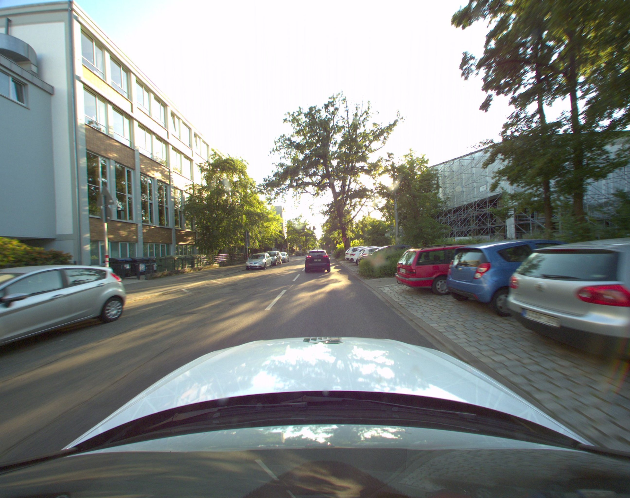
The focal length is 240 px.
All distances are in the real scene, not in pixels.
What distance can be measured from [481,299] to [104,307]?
858cm

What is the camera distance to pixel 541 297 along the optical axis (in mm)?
3220

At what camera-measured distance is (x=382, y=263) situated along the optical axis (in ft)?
41.3

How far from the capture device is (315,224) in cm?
3102

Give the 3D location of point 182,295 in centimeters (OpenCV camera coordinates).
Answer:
(-543, 188, 937)

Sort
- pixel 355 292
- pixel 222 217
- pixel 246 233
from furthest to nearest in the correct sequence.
pixel 222 217 > pixel 246 233 > pixel 355 292

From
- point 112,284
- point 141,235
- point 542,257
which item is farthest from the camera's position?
point 141,235

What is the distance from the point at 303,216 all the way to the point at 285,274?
60618 millimetres

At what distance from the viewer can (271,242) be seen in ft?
132

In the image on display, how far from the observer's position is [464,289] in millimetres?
5456

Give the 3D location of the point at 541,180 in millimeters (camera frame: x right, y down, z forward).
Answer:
(7226, -2167, 7676)

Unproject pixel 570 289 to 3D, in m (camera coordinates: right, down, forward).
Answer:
(3.08, 0.50, 2.90)

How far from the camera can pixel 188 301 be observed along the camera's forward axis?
7.99 m

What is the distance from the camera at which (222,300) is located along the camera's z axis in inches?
301

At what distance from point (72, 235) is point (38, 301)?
1526 centimetres

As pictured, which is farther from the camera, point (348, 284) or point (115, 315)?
point (348, 284)

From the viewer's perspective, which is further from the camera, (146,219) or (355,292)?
(146,219)

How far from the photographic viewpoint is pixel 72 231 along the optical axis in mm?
15139

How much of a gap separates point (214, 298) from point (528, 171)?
10.4 metres

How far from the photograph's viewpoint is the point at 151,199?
71.9ft

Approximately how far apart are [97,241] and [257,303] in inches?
650

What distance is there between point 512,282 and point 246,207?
2539 cm

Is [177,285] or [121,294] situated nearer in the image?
[121,294]
